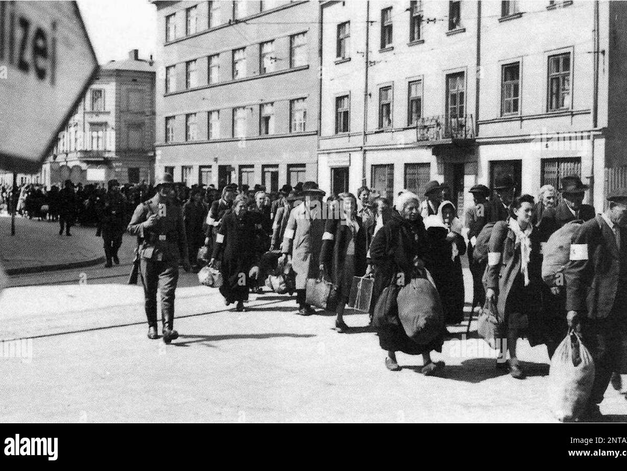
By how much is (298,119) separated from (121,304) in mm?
25697

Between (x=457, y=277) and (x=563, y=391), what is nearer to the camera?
(x=563, y=391)

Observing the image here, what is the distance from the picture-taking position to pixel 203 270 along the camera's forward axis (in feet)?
41.0

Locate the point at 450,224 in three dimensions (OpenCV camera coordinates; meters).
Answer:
(1.81, -0.15, 10.07)

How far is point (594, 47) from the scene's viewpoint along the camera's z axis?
22.6m

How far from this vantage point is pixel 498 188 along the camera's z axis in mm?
10138

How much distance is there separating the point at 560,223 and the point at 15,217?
3667 centimetres

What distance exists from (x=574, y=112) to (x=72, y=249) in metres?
15.5

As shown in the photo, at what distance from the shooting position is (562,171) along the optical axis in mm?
23542

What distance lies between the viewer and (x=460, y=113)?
28.0 m

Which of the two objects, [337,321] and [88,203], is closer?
[337,321]

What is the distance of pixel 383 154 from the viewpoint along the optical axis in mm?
31564

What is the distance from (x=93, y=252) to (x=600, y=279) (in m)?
17.4

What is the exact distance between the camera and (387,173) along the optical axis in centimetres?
3172

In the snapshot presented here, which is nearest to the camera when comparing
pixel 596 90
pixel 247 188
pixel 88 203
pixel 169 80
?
pixel 247 188

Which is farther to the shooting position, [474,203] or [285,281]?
[285,281]

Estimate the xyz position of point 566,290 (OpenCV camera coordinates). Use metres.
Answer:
(2.07, 0.45, 6.25)

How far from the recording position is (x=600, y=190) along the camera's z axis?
2228 centimetres

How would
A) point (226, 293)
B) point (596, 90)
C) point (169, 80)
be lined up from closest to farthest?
1. point (226, 293)
2. point (596, 90)
3. point (169, 80)

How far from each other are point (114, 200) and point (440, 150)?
14518 mm

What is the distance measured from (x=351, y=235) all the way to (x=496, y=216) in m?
2.03

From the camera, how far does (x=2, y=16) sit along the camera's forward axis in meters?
1.34

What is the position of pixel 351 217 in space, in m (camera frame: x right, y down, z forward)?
(0.55, -0.25, 10.89)
